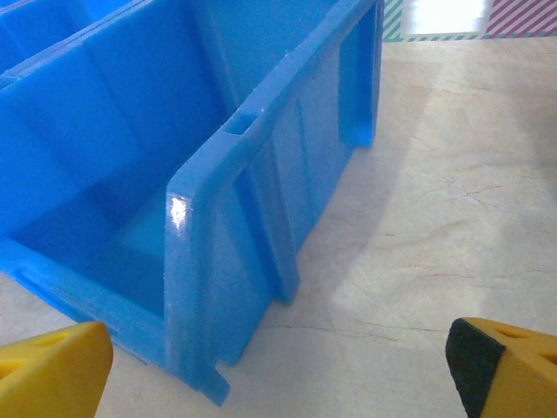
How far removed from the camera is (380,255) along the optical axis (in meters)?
0.20

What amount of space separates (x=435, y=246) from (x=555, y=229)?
6.5 cm

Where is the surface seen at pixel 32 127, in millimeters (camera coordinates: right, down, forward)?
(-127, -44, 178)

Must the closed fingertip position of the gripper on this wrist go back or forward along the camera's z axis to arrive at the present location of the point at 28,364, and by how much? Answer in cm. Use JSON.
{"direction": "back", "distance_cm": 2.5}

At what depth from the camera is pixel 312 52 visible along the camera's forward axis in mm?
134

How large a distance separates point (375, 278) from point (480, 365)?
10.8cm

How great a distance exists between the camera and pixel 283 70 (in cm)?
12.6

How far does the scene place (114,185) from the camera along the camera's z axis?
0.23 meters

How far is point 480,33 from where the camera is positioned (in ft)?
1.18

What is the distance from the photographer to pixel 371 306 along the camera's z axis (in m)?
0.18

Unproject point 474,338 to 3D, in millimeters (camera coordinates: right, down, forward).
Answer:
(48, 31, 81)

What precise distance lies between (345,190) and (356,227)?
0.03 m

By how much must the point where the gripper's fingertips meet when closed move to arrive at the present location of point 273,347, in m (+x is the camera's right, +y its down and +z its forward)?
(-0.002, 0.034, 0.079)

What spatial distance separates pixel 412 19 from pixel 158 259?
36.1 centimetres

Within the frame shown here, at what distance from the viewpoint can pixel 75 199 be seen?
207mm

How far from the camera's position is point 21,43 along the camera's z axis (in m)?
0.27

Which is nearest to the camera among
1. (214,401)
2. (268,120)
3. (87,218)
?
(268,120)

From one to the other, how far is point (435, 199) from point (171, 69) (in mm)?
203

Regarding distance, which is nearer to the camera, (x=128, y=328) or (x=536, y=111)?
(x=128, y=328)

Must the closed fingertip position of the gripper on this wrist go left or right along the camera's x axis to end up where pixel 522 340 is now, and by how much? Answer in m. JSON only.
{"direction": "right", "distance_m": 0.053}

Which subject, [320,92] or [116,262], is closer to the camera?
[320,92]

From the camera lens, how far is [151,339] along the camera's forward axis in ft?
0.41

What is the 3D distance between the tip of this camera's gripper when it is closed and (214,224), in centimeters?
3.8

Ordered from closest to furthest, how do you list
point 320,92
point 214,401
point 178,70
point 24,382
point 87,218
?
point 24,382, point 214,401, point 320,92, point 87,218, point 178,70

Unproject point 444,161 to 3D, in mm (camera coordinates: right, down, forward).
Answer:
(118, -34, 237)

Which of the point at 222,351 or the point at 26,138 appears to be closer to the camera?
the point at 222,351

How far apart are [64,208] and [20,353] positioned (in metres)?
0.15
